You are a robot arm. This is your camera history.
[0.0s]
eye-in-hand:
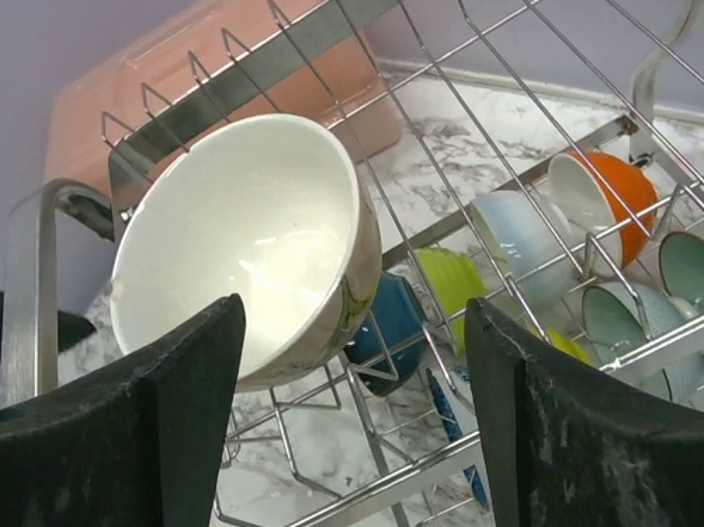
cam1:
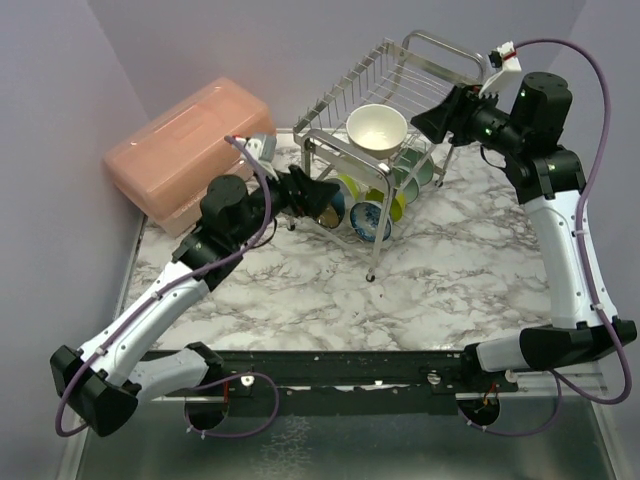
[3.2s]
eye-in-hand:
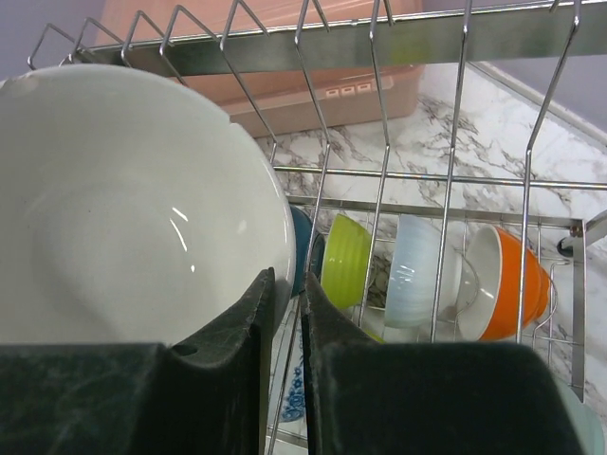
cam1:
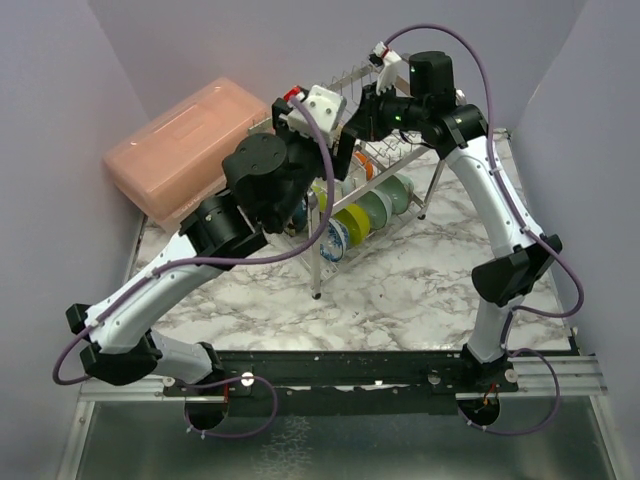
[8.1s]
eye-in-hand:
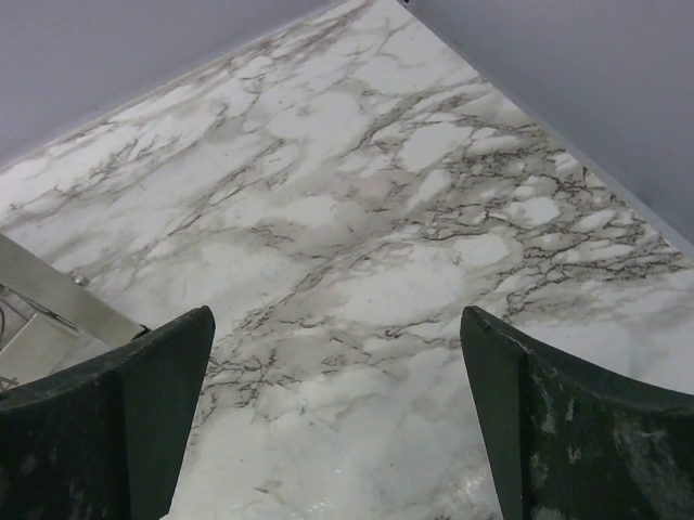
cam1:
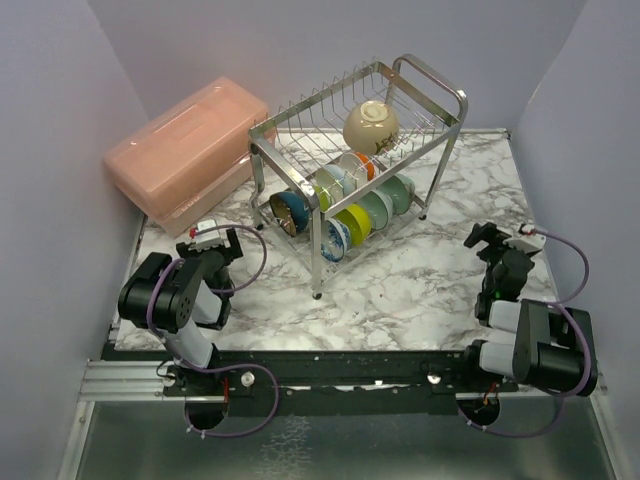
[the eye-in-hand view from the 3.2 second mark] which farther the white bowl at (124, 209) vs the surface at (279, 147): The surface at (279, 147)
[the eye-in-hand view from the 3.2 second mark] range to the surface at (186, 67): 7.5 inches
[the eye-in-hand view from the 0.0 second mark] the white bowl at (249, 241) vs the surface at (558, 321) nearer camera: The white bowl at (249, 241)
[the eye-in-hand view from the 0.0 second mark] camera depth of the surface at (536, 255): 17.5 inches
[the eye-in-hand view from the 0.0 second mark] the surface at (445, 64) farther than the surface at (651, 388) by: 14.0 inches
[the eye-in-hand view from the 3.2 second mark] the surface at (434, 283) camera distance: 13.6 inches
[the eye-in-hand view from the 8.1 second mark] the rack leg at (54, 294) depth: 9.1 inches
